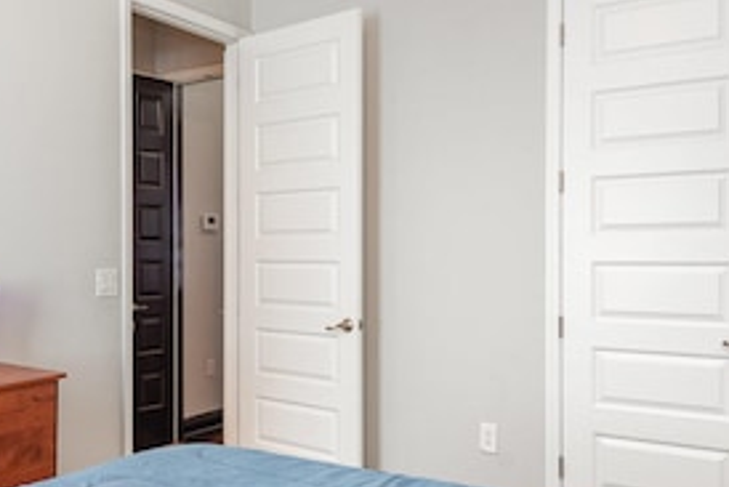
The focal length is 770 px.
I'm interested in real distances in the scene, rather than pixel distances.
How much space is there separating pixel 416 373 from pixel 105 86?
192 centimetres

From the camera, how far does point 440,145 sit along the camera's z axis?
362 cm

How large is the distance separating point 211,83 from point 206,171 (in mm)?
608

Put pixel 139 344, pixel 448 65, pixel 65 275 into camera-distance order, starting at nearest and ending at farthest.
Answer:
pixel 65 275, pixel 448 65, pixel 139 344

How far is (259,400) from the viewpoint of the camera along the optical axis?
3.84 metres

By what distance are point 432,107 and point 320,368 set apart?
4.38ft

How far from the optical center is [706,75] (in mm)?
3071

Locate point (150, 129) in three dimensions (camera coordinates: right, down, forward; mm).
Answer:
(-1394, -730, 4861)

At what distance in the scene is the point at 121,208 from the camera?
3310 millimetres

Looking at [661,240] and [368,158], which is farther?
[368,158]

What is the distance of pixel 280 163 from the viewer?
3790 mm

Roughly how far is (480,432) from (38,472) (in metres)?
1.90

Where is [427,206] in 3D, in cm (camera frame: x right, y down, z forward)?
(28, -17, 365)

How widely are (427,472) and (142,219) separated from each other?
246cm

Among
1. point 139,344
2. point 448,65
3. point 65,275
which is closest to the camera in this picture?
point 65,275

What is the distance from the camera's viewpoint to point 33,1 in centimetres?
296

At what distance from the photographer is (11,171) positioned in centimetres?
287

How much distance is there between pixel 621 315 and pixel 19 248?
2.40 meters

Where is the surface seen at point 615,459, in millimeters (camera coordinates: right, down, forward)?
(1001, 878, 3182)

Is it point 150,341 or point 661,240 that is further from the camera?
point 150,341

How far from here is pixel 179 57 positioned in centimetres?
513

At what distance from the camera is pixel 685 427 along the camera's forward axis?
3068 mm
